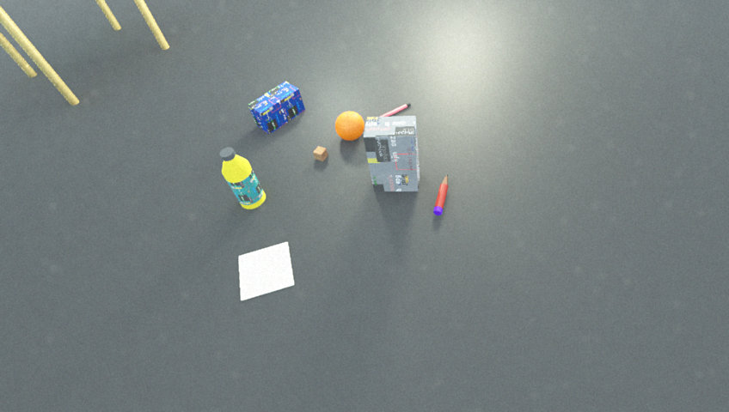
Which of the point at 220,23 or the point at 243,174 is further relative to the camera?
the point at 220,23

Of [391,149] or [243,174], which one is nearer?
[391,149]

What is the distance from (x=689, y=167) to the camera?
0.849 meters

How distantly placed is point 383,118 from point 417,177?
0.149 m

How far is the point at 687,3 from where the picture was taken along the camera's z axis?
1.228 metres

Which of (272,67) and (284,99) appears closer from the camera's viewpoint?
(284,99)

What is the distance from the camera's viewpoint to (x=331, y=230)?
0.887 metres

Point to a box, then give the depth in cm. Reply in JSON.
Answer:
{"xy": [277, 107], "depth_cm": 110.4}

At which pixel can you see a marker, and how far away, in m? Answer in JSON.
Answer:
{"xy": [441, 196], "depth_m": 0.877}

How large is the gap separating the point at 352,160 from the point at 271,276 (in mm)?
357

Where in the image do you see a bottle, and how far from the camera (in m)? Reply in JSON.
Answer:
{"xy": [241, 179], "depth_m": 0.892}

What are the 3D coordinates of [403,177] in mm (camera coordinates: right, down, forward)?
(85, -63, 889)

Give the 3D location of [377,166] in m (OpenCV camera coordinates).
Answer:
(0.028, -0.085, 0.872)

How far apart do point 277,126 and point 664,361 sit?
3.229 ft

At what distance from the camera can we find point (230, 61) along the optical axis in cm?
142.4

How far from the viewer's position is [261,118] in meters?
1.094

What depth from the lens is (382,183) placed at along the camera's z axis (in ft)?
2.996

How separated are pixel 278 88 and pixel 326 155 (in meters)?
0.267

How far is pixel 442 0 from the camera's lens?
4.829ft

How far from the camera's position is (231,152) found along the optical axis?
861 millimetres
